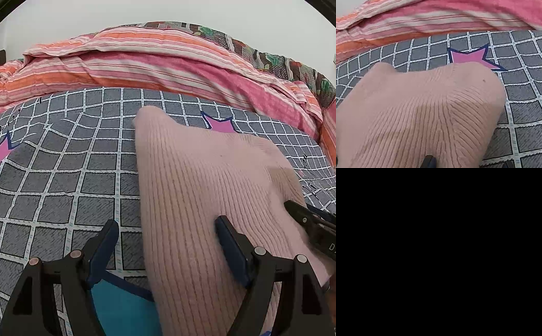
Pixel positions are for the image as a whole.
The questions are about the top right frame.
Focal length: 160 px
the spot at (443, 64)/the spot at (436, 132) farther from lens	The spot at (443, 64).
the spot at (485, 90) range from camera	140 mm.
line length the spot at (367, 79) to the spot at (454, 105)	181 mm.
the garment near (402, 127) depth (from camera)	131 mm.
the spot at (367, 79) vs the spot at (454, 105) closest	The spot at (454, 105).
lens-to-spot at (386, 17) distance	424 mm.
